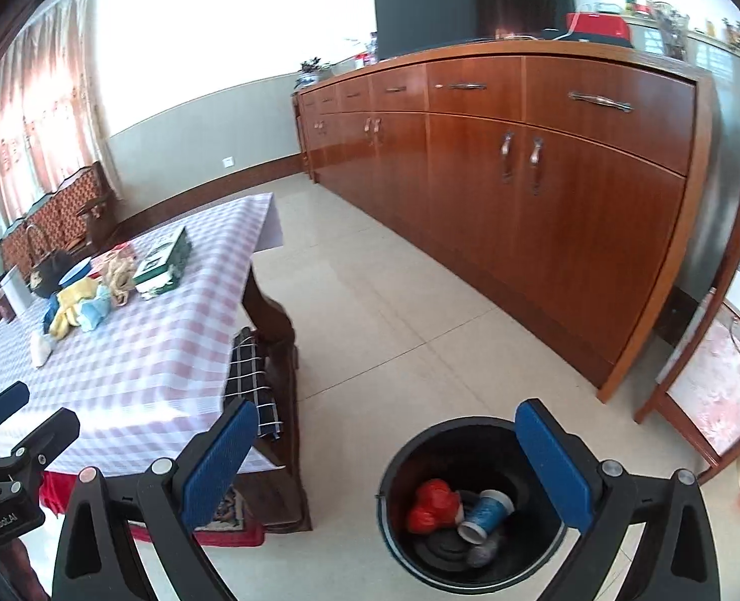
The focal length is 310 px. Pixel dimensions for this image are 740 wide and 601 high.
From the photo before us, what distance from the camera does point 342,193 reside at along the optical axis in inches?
72.04

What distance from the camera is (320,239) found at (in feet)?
4.738

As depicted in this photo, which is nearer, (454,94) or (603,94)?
(603,94)

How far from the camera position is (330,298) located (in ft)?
3.455

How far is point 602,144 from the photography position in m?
0.402

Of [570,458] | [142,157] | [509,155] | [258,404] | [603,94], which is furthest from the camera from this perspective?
[142,157]

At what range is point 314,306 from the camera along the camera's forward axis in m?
1.028

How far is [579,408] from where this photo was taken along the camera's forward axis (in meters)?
0.588

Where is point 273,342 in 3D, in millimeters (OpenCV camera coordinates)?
(-249, 106, 765)

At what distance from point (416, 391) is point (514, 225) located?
0.488m

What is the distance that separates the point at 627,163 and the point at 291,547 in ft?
3.138

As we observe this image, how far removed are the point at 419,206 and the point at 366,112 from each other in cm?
51.0

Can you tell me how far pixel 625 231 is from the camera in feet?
1.413

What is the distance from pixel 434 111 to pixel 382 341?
2.349ft

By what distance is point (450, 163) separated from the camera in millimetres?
848

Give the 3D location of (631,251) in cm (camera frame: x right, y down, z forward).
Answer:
(50.1, -10.0, 43.2)

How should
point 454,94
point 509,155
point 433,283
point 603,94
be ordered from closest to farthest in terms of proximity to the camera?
point 603,94 < point 509,155 < point 454,94 < point 433,283

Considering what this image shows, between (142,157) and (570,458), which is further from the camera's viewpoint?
(142,157)

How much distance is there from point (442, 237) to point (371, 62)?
1.313 m

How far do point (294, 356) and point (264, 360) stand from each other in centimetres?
7.6

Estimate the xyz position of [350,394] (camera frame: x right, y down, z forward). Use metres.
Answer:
(-0.048, 0.229, 0.730)

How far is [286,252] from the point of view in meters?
1.379

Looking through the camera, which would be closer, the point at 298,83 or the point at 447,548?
the point at 447,548
